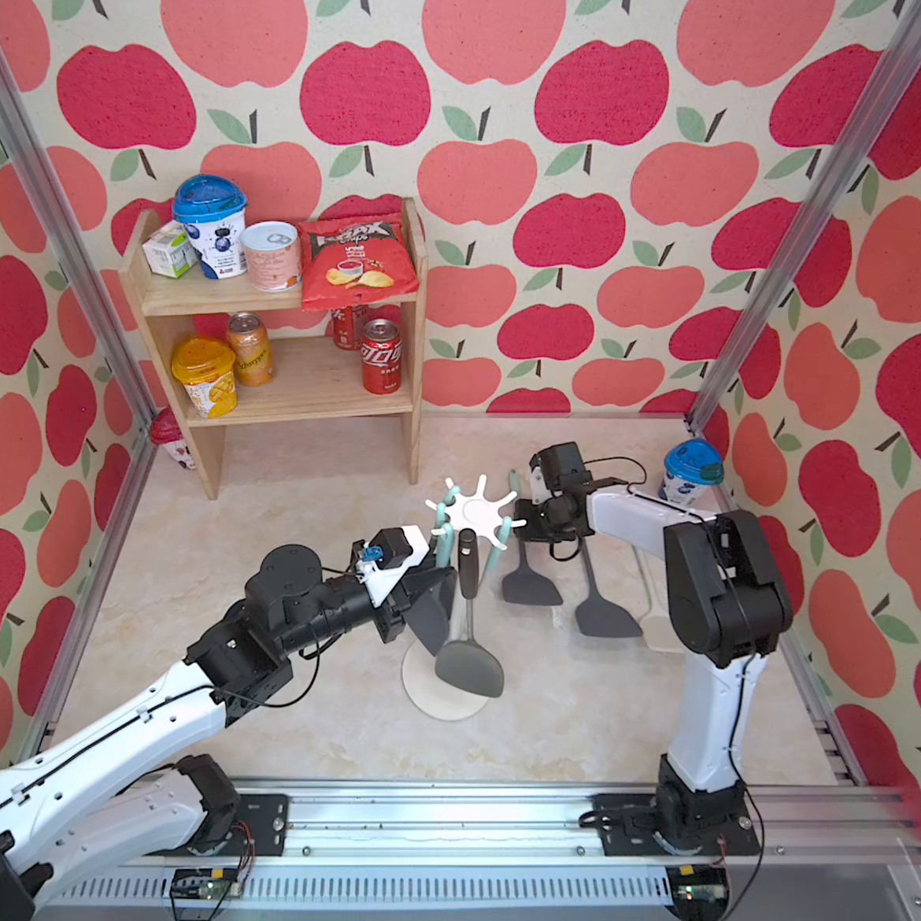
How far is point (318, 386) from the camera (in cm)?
98.9
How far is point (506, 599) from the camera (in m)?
0.919
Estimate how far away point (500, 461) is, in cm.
116.7
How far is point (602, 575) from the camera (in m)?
0.992
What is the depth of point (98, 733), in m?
0.471
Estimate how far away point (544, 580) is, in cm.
97.7
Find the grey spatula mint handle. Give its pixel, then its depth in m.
(597, 617), 0.925 m
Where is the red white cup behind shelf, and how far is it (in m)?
(165, 431), 1.070 m
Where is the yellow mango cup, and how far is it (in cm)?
(211, 387), 88.4 cm
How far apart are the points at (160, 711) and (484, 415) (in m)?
0.945
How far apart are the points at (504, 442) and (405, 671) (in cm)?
52.8
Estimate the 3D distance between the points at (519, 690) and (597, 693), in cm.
11.9
